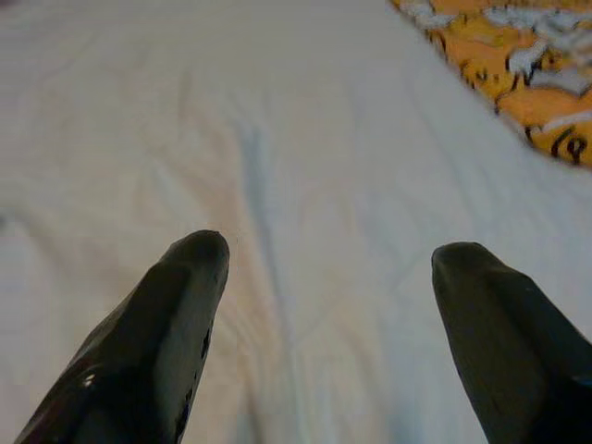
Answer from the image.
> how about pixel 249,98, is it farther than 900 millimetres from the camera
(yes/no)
no
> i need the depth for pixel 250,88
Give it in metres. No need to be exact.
approx. 0.48 metres
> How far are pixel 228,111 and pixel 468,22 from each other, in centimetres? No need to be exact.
approx. 50 centimetres
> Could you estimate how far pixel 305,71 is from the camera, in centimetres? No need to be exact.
approx. 52 centimetres
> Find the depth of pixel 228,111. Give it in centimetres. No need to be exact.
approx. 43 centimetres
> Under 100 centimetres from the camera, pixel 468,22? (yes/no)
yes
